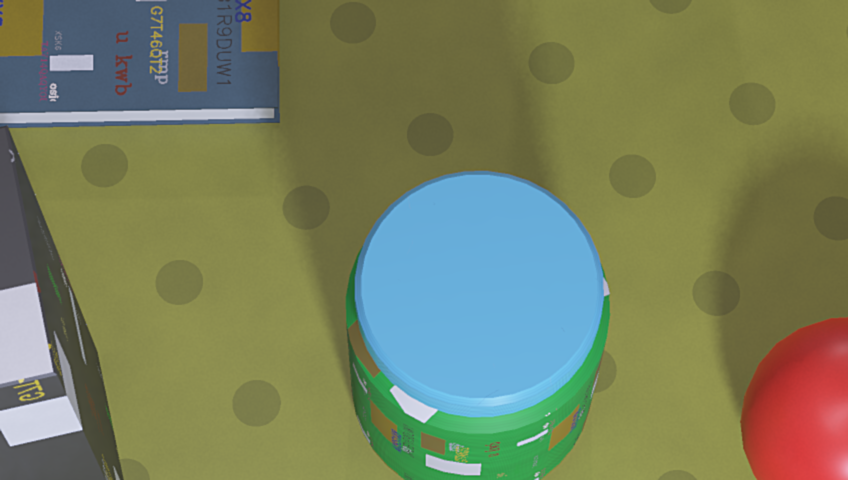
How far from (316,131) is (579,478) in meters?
0.15

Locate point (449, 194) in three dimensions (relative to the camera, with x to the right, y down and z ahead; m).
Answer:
(0.008, -0.014, 0.753)

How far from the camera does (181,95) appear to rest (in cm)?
86.6

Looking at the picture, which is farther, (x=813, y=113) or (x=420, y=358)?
(x=813, y=113)

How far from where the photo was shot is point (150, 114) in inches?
34.33

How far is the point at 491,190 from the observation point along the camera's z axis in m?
0.75

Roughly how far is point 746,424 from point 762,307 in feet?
0.22

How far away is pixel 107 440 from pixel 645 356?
18.8cm

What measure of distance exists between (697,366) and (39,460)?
0.821ft

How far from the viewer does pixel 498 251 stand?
747mm

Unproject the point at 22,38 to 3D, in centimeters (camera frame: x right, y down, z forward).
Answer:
(-14.1, -7.1, 87.3)

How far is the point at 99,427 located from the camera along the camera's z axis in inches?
30.05

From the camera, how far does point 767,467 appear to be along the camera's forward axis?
2.599ft

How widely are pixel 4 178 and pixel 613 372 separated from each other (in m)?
0.27

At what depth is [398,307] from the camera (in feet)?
2.43

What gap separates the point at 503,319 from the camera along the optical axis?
2.427 feet

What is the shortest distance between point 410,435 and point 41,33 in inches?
8.39

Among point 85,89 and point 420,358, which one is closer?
point 420,358

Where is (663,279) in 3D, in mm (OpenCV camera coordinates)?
(83, 14, 859)

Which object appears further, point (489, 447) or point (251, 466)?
point (251, 466)

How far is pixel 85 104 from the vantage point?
865 millimetres
